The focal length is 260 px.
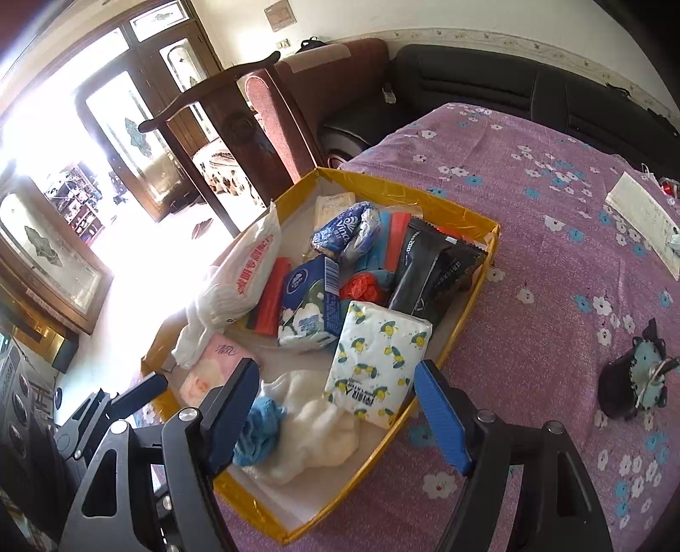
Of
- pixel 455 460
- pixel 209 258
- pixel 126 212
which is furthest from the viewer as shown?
pixel 126 212

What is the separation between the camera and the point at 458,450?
0.212 ft

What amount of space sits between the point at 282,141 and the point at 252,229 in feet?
3.694

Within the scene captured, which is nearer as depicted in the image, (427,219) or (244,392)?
(244,392)

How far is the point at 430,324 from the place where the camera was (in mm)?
147

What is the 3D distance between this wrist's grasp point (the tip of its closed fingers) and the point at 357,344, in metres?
0.033

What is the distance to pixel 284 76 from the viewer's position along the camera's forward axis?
0.847 metres

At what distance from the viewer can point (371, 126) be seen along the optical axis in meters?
1.081

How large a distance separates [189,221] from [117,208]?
2.789 meters

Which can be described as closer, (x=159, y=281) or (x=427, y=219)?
(x=427, y=219)

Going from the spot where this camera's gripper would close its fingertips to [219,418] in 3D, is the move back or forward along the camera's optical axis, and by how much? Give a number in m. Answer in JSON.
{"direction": "back", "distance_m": 0.057}

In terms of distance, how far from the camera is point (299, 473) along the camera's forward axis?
0.150 meters

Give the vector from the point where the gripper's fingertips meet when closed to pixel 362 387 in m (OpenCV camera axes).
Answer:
(0.016, 0.023, 0.027)

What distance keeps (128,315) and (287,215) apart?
6.716ft

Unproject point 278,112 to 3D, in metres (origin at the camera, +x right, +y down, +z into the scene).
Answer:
(-0.259, -0.816, 0.953)

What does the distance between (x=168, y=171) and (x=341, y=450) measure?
126.42 inches

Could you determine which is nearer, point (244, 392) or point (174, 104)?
point (244, 392)

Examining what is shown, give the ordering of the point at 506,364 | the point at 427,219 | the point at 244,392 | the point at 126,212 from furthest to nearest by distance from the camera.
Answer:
the point at 126,212 > the point at 427,219 > the point at 506,364 > the point at 244,392

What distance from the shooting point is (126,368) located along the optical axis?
128.8 centimetres

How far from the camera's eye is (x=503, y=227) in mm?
243

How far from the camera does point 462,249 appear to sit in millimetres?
179

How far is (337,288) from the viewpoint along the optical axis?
21.1 cm

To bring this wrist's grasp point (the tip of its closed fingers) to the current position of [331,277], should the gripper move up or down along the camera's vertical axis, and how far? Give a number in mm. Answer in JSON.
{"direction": "up", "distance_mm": 50}

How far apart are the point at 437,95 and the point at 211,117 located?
3.786 ft

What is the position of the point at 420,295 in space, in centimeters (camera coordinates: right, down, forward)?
(5.8, 0.1, 17.4)

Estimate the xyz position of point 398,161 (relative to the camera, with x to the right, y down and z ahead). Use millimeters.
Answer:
(94, -197, 348)

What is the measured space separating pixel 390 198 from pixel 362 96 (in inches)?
53.68
